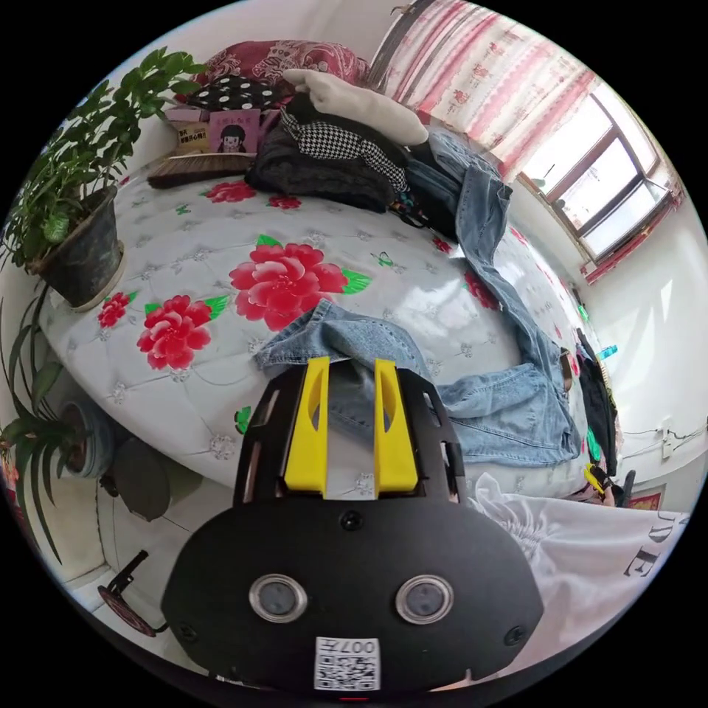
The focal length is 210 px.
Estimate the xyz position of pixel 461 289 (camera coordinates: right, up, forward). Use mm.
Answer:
(306, 205, 543)

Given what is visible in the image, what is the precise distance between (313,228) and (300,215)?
61 millimetres

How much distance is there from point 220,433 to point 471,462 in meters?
0.42

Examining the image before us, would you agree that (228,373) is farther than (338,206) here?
No

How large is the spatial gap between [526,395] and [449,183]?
673mm

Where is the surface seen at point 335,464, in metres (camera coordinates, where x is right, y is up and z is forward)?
(-0.031, -0.149, 0.271)

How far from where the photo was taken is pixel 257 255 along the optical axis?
1.178 feet

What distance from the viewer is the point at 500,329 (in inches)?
21.49

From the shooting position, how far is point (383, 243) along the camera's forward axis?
19.60 inches

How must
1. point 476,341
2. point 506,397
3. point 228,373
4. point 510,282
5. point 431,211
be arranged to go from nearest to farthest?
point 228,373, point 506,397, point 476,341, point 431,211, point 510,282

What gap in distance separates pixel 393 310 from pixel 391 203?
1.377 feet

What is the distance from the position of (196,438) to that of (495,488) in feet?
1.75

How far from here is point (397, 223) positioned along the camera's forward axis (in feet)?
1.87

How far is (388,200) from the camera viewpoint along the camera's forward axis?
1.743ft

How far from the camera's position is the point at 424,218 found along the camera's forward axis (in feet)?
2.03

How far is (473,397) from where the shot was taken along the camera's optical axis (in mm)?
345

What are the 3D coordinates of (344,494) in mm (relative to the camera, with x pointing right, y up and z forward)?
(-17, -192, 259)

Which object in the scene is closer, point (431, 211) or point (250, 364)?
point (250, 364)

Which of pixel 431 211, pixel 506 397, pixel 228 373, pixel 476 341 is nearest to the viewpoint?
pixel 228 373

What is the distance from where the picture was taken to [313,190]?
0.45 meters

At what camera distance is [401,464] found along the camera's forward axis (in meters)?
0.07

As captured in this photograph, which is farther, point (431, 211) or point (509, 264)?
point (509, 264)

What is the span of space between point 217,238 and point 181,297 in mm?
166
